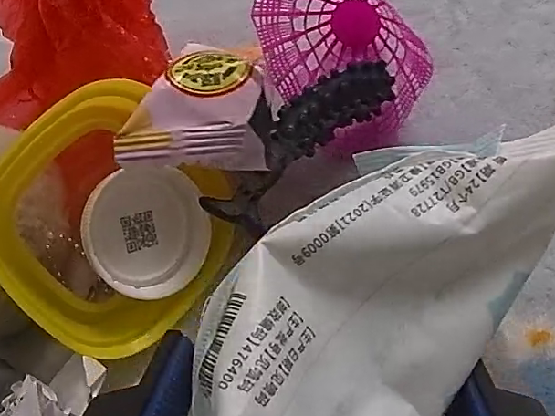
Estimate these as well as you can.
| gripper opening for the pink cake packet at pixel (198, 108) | 25 mm |
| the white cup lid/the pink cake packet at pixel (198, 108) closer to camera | the pink cake packet |
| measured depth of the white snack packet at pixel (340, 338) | 98 mm |
